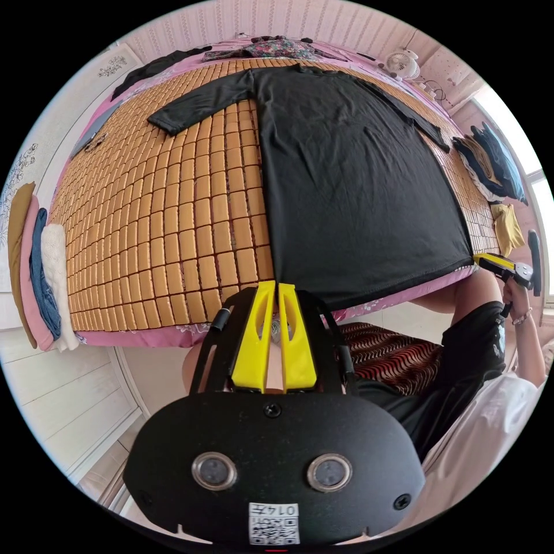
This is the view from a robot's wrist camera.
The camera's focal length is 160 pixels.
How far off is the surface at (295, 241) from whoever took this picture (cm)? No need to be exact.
18
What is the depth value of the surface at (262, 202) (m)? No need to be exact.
0.18
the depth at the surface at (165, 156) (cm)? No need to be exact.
17
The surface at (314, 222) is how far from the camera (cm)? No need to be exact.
18
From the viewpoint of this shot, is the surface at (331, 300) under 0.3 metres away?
Yes.
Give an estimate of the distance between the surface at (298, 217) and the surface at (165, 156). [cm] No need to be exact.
23
